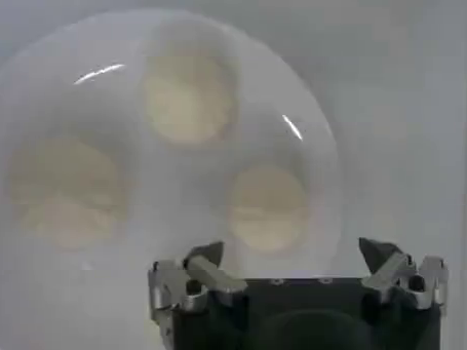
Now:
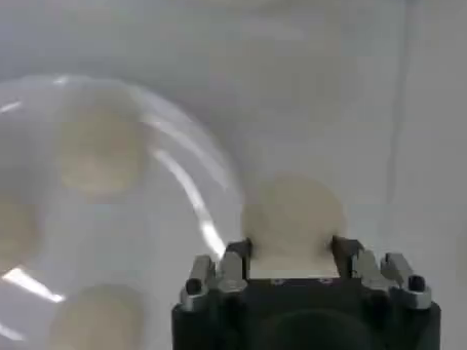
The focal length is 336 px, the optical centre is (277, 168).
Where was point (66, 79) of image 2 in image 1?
[152, 14]
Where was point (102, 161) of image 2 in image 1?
[191, 106]
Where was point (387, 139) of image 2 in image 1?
[465, 82]
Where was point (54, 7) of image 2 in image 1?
out of view
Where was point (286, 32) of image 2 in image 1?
out of view
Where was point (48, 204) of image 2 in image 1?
[139, 154]
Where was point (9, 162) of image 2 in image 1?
[98, 107]
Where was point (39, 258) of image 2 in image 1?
[134, 212]
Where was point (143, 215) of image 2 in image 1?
[235, 164]
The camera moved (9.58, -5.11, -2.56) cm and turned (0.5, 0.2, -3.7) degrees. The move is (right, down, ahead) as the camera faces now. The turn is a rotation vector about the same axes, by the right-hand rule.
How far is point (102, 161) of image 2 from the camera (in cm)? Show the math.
Same point in image 1: (191, 106)
Lens distortion: small
With the camera's turn undone = (191, 106) rotated by (-0.5, -0.2, 3.7) degrees = (194, 104)
Shift in x = 194 − 102 = 92 px
Pixels from centre = 194 − 277 = -83 px
Depth = (focal length × move right − pixels from centre × move ahead) ÷ shift = (336 × 9.58 − (-83) × (-2.56)) ÷ 92 = (3218.88 − 212.48) ÷ 92 = 3006.4 ÷ 92 = 32.7 cm
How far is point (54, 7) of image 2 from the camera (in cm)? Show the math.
Same point in image 1: out of view, so can't triangulate
Estimated depth ≈ 31.3 cm
